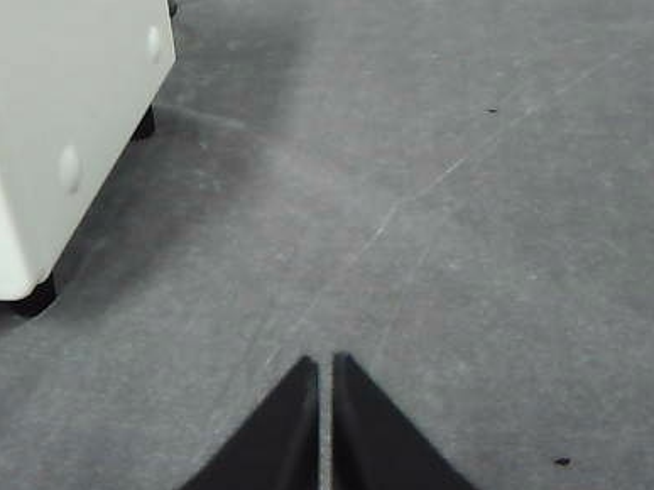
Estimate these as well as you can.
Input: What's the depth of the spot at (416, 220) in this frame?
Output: Around 14.0 in.
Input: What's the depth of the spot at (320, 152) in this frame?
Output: Around 16.0 in.
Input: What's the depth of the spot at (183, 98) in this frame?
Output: Around 18.1 in.
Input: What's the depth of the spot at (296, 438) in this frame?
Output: Around 3.7 in.
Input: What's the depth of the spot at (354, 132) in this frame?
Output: Around 16.7 in.
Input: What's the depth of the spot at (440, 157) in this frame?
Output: Around 15.7 in.
